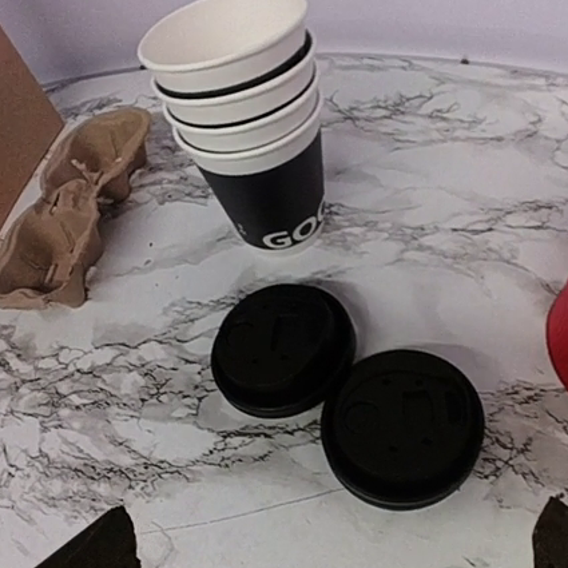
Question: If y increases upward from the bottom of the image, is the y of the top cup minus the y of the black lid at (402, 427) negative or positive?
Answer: positive

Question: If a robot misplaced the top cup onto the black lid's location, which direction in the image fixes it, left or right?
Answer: left

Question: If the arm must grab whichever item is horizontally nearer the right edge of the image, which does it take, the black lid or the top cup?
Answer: the black lid

